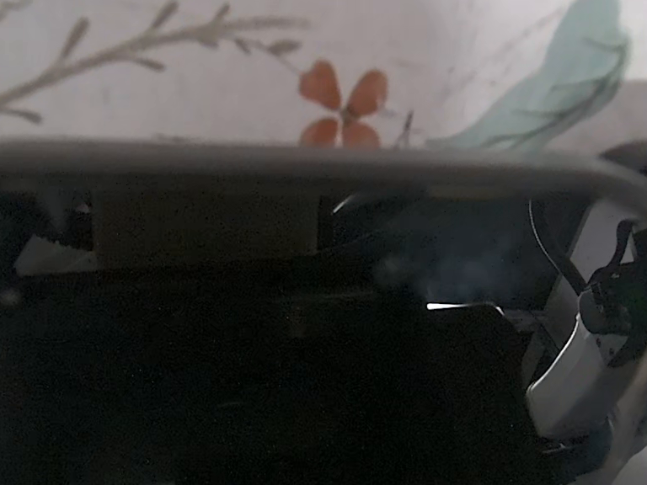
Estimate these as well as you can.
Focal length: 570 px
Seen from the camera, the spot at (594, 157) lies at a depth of 3.4 inches.
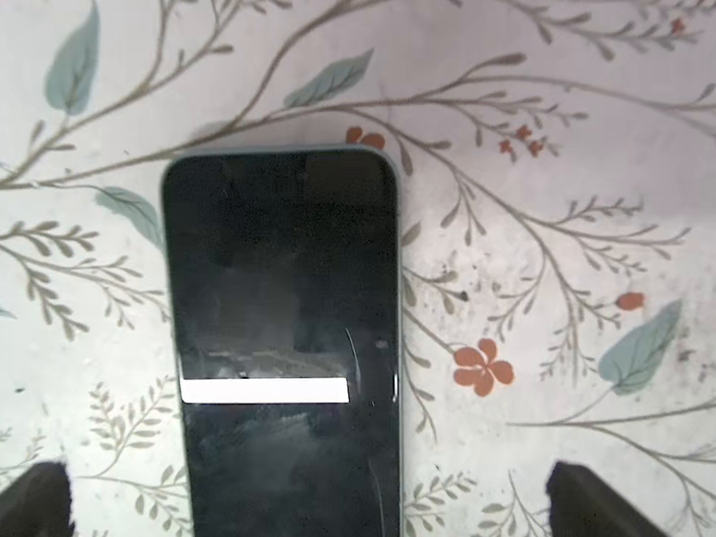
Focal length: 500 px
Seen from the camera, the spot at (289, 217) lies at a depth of 5.7 inches.
